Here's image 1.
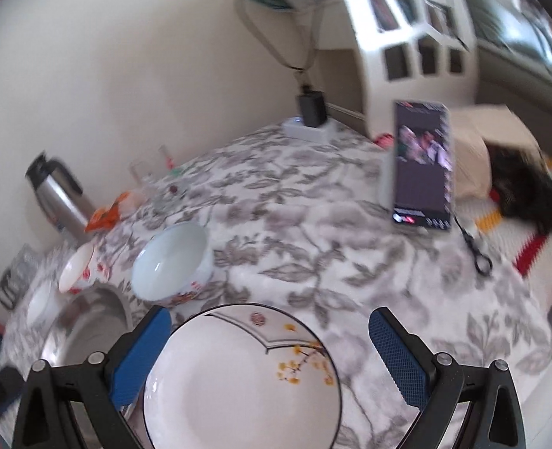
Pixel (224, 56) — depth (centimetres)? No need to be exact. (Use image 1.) approximately 49 cm
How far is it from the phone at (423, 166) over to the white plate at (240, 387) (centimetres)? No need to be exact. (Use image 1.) approximately 30 cm
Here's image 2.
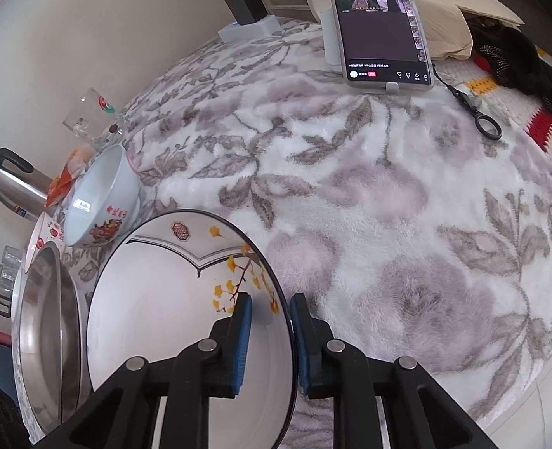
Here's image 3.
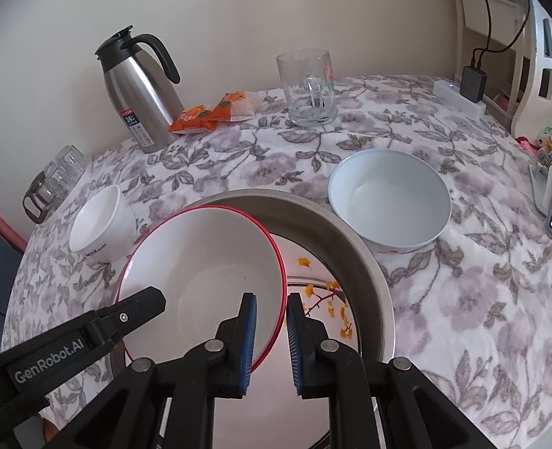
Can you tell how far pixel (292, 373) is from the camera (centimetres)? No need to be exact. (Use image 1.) approximately 18 cm
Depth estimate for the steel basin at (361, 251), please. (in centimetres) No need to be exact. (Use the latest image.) approximately 16 cm
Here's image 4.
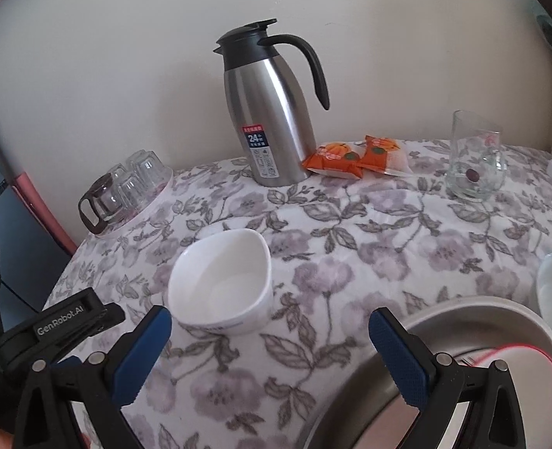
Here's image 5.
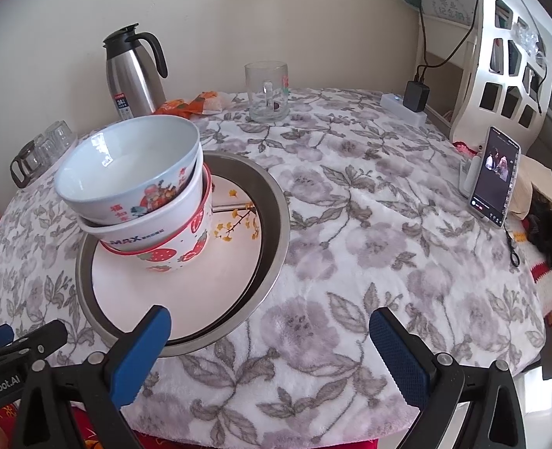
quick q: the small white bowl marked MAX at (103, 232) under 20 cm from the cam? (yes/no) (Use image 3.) no
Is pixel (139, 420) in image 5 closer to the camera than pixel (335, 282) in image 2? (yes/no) no
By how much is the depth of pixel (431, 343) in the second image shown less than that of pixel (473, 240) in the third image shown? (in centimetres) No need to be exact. 10 cm
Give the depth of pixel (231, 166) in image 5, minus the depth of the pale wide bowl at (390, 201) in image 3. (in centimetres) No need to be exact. 4 cm
